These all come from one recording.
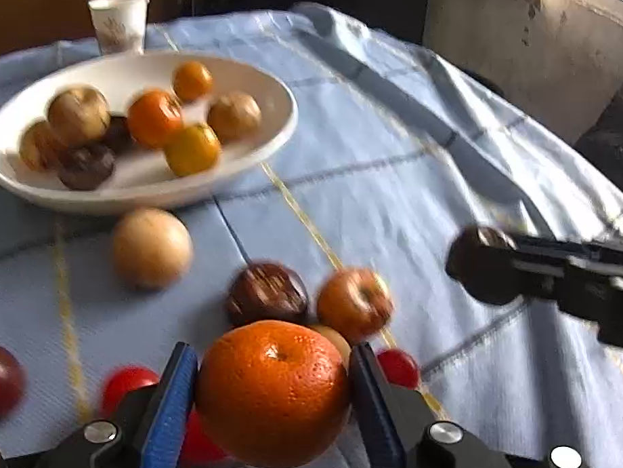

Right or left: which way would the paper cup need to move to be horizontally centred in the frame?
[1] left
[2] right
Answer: 2
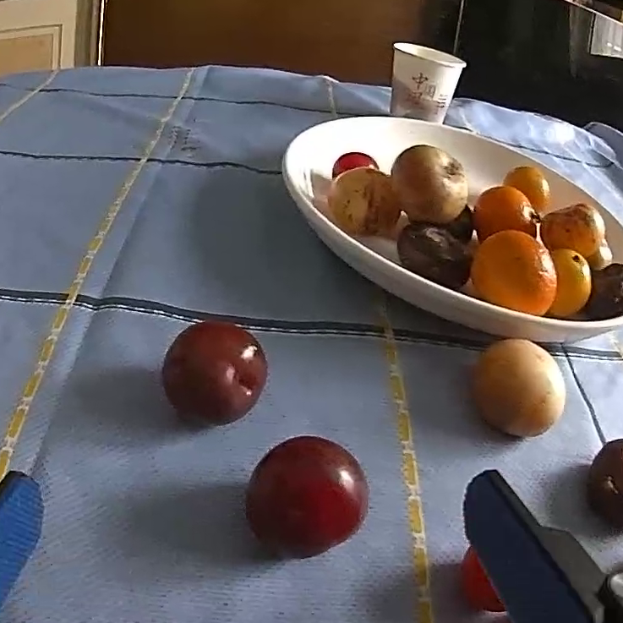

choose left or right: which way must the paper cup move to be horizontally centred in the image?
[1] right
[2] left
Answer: 2
